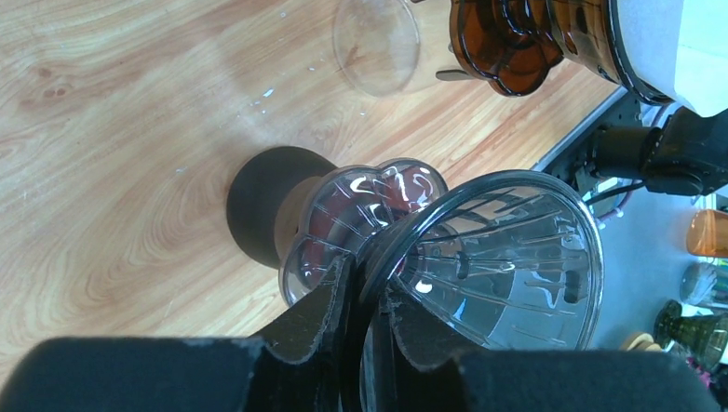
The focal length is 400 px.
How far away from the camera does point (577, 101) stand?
0.480 meters

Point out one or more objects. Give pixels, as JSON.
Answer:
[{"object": "clear dripper", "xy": [511, 259]}]

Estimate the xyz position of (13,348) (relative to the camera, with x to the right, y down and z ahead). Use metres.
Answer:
(-0.205, 0.083, 0.231)

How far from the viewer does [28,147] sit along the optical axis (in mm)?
219

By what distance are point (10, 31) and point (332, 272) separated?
0.730 feet

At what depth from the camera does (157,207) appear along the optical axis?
0.851 feet

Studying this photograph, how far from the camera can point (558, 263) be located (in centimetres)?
15.4

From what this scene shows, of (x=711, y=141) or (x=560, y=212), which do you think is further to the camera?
(x=711, y=141)

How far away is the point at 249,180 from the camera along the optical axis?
0.275 m

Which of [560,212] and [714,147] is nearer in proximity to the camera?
[560,212]

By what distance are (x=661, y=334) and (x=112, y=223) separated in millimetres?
864

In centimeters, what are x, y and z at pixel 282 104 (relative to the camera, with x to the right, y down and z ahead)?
(-5.9, -7.3, 29.1)

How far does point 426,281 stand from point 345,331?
6.7 centimetres

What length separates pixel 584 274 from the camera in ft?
0.495

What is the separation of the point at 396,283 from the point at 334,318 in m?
0.030

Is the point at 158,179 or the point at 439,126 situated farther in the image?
the point at 439,126

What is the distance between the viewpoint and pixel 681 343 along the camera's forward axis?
2.278 ft

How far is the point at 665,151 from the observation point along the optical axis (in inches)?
16.13
